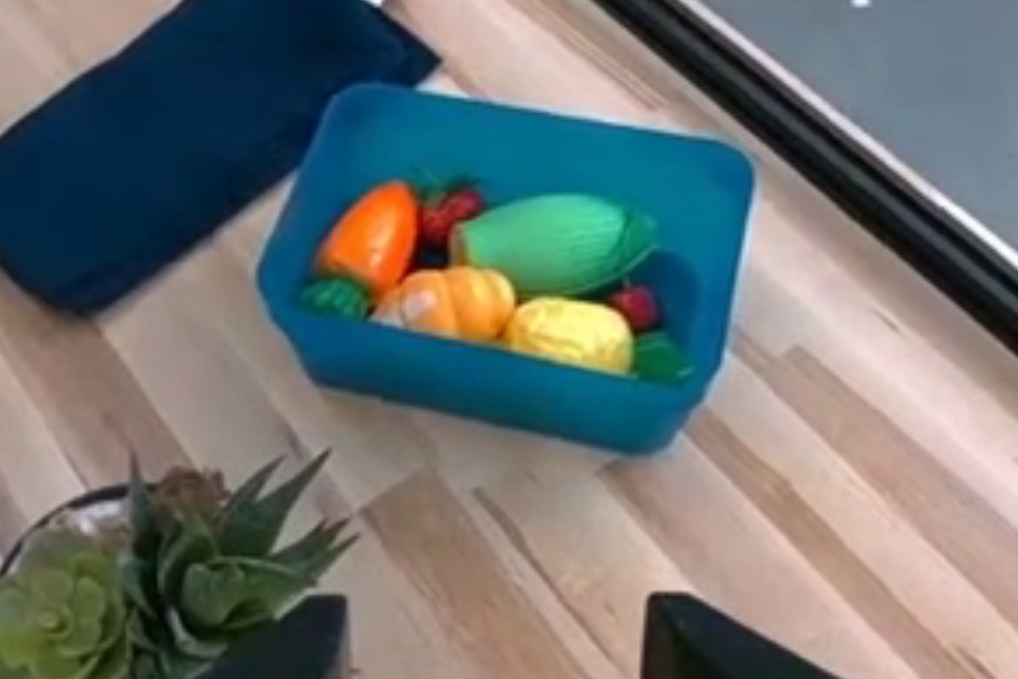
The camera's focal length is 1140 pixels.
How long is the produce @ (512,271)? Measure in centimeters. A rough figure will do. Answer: 9 cm
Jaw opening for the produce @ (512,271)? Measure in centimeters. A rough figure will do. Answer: 4 cm
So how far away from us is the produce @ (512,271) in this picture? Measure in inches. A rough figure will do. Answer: 19 in
